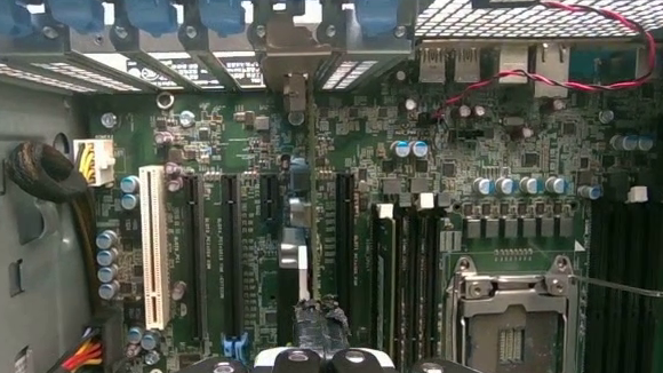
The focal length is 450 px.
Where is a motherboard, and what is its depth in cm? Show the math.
Position in the image: (407, 208)
Edges: (98, 204), (591, 230)
Size in the image = √((591 - 98)² + (230 - 204)²) = 494 px
Real size ≈ 27.4 cm
Depth = focal length × real size / size in the image = 450 × 27.4 / 494 = 25.0 cm
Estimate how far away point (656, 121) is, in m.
0.247
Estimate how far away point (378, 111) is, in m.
0.242
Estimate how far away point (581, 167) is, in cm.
24.8
